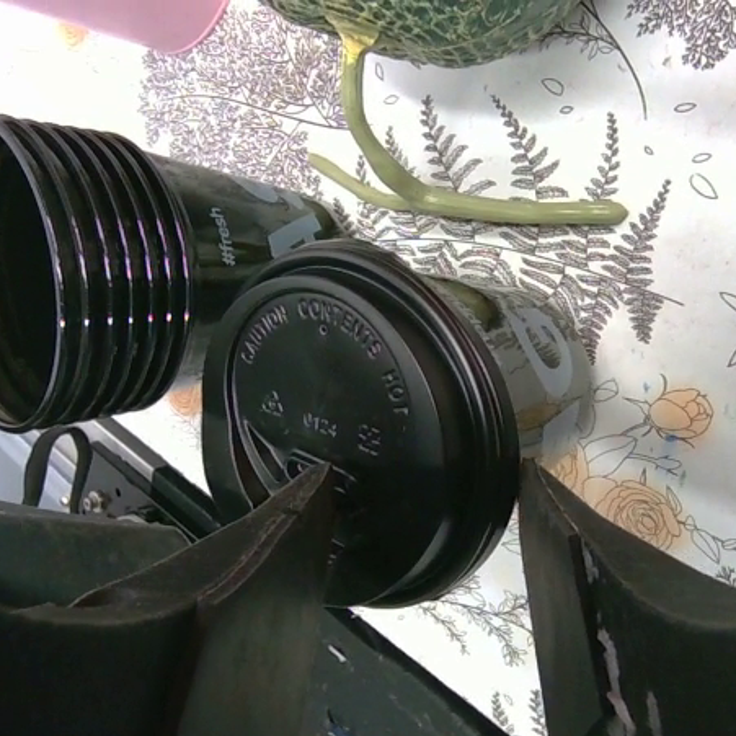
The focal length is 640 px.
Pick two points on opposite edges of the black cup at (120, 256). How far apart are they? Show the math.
Actual size ≈ 7.8 cm
Edges: (94, 417), (138, 149)
Size in the image = sqrt((138 - 94)^2 + (417 - 149)^2) = 272 px
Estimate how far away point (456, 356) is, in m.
0.13
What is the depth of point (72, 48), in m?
0.37
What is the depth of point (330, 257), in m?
0.14
